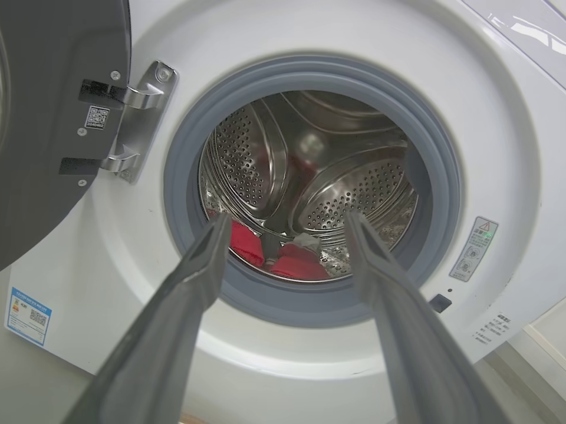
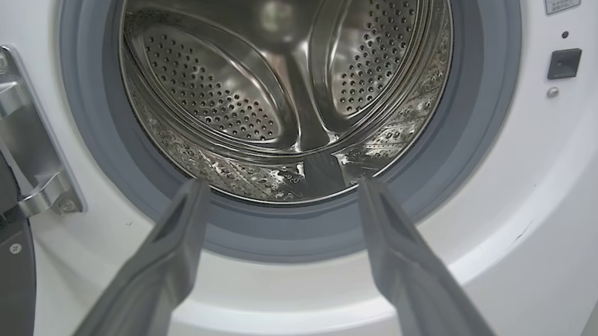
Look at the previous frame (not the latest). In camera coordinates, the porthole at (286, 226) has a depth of 33.2 in.
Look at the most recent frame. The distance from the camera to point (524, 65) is 11.5 in.
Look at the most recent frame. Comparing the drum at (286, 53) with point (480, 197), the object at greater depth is the drum at (286, 53).
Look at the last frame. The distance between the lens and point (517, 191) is 13.7 in.
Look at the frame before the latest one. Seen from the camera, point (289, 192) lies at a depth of 32.1 in.
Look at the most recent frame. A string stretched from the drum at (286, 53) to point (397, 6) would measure 8.6 in.
